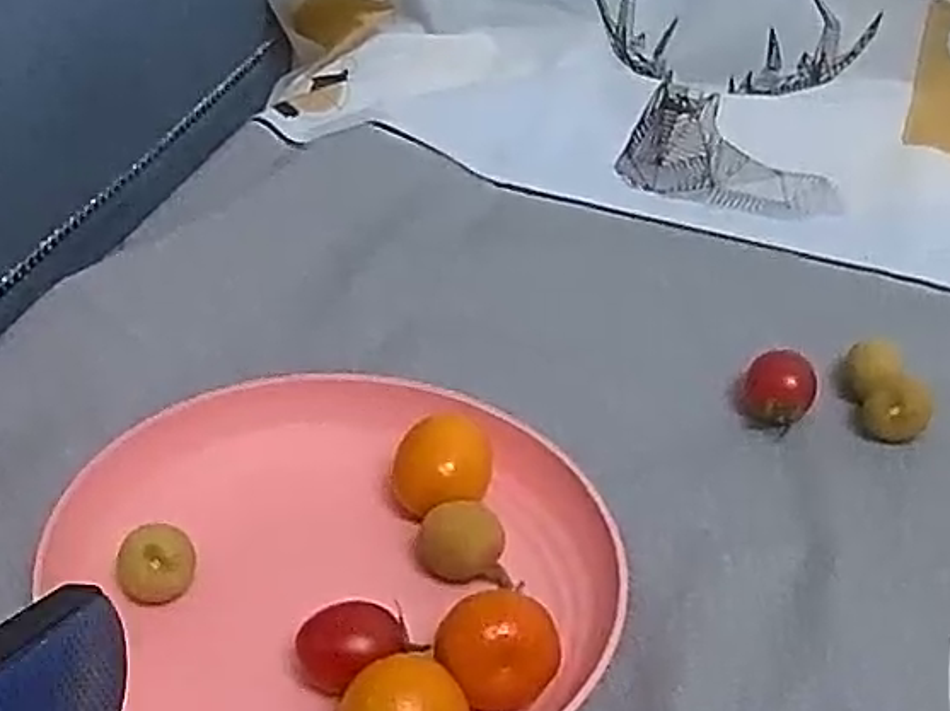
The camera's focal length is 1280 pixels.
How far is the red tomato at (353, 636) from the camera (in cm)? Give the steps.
Real size ≈ 3.6 cm
Endpoints: (298, 674), (392, 611)
Size in the image = √((392 − 298)² + (674 − 611)²) = 113 px
Distance = focal length × real size / size in the image = 1280 × 3.6 / 113 = 40.8 cm
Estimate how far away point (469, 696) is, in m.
0.374
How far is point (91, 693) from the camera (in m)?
0.120
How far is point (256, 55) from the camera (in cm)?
72.5
